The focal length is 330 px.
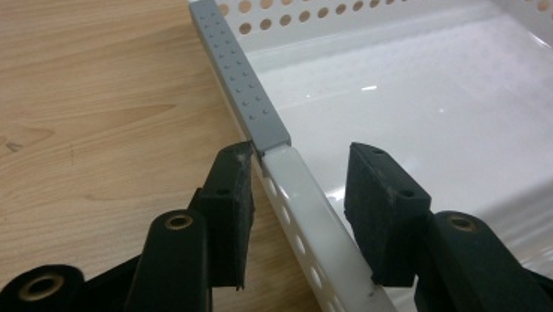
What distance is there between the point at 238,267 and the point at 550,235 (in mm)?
188

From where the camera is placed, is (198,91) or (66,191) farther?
(198,91)

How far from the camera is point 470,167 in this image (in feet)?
0.651

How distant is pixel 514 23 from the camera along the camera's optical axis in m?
0.286

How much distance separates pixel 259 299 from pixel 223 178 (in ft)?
0.292

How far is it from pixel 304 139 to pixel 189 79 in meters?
0.090

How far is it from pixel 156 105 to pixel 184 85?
0.024 metres

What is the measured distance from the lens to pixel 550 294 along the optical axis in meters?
0.061

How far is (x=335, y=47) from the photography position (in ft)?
0.812

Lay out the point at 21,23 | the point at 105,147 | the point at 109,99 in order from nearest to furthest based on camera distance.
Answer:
the point at 105,147 → the point at 109,99 → the point at 21,23

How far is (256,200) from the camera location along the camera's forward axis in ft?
0.567

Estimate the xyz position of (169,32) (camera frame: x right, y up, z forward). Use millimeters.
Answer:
(-82, 95, 248)

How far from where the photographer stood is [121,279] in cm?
6.4

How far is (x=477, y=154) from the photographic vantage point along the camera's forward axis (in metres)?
0.204

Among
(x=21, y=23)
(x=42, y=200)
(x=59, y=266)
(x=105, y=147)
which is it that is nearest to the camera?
(x=59, y=266)

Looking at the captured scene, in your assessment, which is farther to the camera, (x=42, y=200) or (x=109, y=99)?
(x=109, y=99)

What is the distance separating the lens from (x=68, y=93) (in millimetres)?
207

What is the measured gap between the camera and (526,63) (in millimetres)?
258

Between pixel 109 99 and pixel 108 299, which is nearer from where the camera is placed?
pixel 108 299

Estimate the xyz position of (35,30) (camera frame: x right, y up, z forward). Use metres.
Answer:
(-0.181, 0.094, 0.239)

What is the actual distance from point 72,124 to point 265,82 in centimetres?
12.3

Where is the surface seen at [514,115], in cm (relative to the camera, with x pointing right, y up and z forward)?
(16.5, 2.8, 22.6)

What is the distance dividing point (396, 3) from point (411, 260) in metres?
0.240
